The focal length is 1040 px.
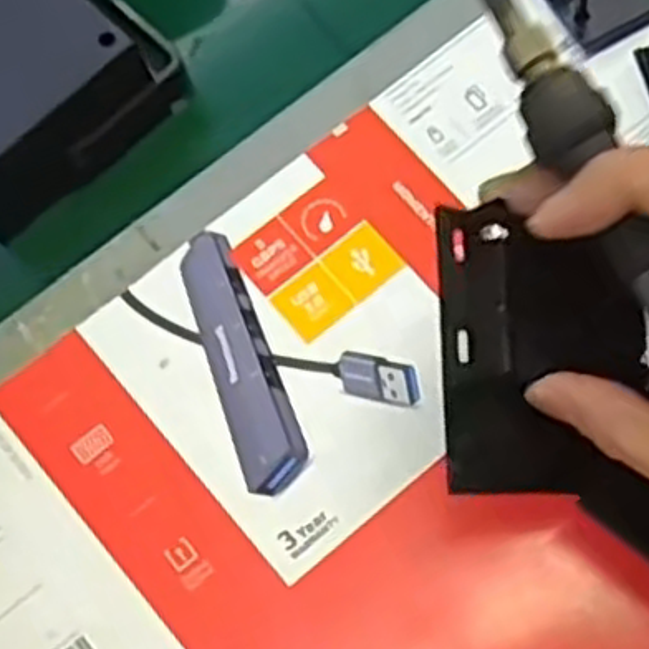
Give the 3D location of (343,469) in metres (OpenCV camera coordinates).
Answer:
(0.006, 0.048, 0.341)

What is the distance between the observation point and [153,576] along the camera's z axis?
339 millimetres

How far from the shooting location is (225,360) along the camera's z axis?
0.360m

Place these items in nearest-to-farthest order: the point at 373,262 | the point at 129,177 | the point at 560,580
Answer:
the point at 560,580, the point at 373,262, the point at 129,177

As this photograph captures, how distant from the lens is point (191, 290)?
36.9cm

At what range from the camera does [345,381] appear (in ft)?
1.151

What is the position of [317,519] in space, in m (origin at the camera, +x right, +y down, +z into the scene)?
(-0.002, 0.064, 0.337)

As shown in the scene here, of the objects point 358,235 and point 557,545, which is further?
point 358,235

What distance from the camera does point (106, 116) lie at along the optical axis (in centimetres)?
39.1

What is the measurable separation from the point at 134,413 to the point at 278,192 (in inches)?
3.63

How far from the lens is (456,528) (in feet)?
1.081

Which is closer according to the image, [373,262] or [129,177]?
[373,262]

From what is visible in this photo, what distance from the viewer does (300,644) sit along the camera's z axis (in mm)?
325

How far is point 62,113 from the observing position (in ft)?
1.247

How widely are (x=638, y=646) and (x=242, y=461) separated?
0.141m

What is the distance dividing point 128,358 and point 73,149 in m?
0.081

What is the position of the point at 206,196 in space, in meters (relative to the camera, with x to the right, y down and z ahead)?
(-0.041, -0.045, 0.383)

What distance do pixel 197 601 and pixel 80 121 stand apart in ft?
0.567

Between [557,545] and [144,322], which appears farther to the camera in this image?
[144,322]

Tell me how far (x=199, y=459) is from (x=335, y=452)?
4.5cm

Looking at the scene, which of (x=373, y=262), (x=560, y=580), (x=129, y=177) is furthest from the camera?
(x=129, y=177)

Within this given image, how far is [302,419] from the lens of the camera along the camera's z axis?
0.349 metres

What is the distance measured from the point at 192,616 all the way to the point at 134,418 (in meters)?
0.070
